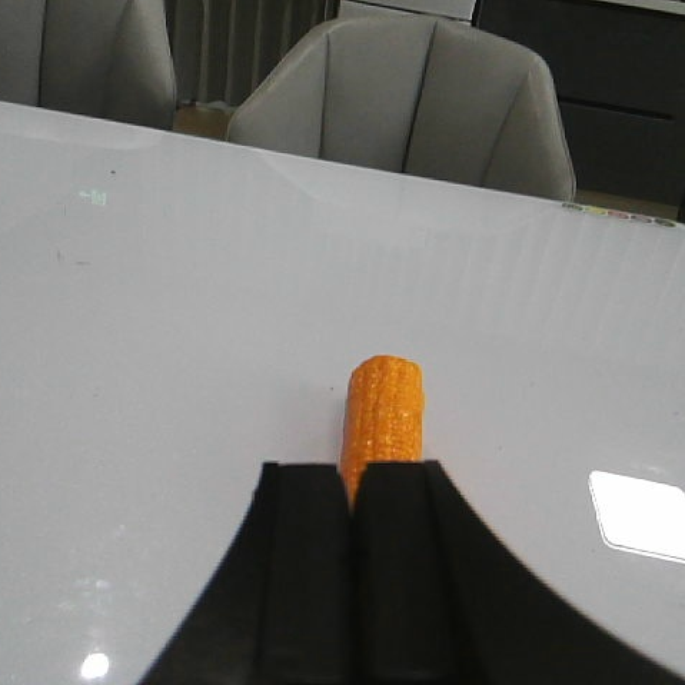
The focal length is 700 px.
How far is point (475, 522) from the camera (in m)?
0.094
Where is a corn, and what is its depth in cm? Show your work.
Pixel: (383, 412)
Edge pixels: (345, 426), (420, 435)
Span in the image = √((420 - 345)² + (435 - 426)²) = 76 px
Actual span ≈ 3.9 cm
Depth = focal length × actual span / span in the image = 700 × 3.9 / 76 = 35.9 cm
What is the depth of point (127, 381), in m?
0.422
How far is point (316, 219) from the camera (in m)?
0.700
